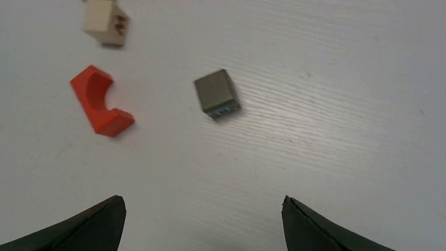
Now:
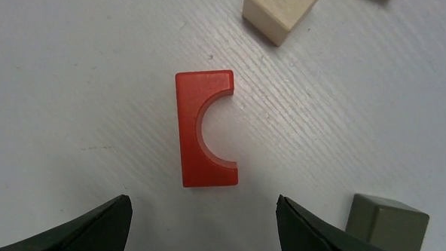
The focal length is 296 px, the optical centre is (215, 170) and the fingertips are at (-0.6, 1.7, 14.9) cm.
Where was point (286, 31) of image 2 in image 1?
[105, 32]
